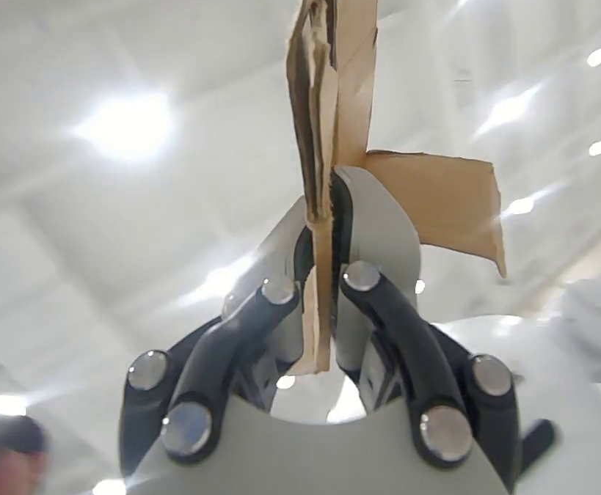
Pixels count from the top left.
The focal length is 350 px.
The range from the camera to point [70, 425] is 4.49 metres.
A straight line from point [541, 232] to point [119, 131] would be 6.22 metres long.
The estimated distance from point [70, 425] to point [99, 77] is 4.16 metres.
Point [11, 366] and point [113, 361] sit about 1.10 metres from each other.
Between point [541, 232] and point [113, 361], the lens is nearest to point [113, 361].
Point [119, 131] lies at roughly 3.89 metres from the camera.
